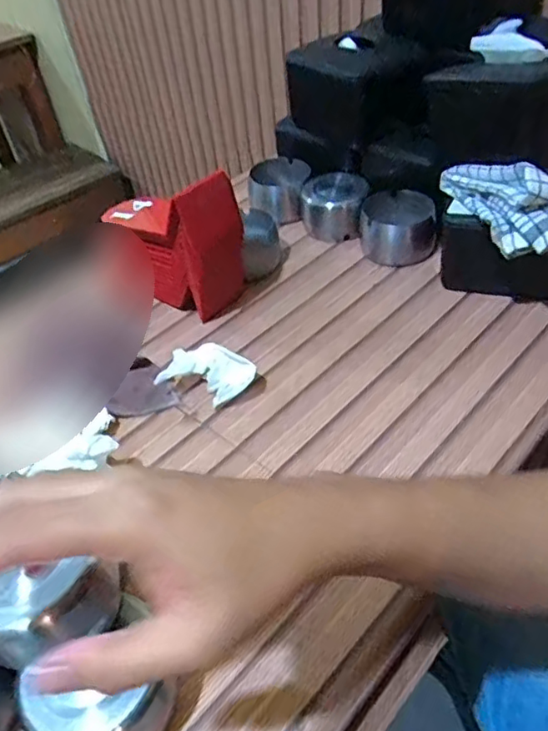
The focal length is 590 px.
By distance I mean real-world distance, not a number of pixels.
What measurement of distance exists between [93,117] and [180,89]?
442 mm

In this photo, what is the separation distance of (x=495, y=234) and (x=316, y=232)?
24.0 cm

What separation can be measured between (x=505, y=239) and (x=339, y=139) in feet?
0.92

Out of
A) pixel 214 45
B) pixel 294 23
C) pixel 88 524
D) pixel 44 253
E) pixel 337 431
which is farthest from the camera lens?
pixel 44 253

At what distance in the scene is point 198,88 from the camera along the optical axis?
1.28 metres

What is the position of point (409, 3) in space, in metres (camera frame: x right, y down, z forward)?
(0.156, -0.417, 0.678)

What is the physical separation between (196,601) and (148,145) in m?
1.51

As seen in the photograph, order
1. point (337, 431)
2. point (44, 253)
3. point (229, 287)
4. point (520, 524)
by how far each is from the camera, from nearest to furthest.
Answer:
point (520, 524) < point (337, 431) < point (229, 287) < point (44, 253)

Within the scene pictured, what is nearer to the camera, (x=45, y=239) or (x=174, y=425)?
(x=174, y=425)

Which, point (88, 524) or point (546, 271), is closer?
point (88, 524)

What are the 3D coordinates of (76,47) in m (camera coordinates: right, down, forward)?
(-0.504, -0.812, 1.511)

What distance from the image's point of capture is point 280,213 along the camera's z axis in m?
0.74

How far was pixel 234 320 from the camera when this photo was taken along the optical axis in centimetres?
59.8

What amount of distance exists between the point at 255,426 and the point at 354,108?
38.6 cm

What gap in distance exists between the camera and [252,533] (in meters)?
0.24

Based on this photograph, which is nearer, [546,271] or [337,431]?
[337,431]

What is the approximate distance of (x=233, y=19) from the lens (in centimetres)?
107.5

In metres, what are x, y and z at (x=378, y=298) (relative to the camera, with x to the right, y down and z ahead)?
(0.108, -0.070, 0.612)

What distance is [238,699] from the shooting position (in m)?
0.34

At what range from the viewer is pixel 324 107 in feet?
2.25

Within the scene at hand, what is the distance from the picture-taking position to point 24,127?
2.10m

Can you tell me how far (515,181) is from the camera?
0.50m

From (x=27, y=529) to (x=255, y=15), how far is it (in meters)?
1.04
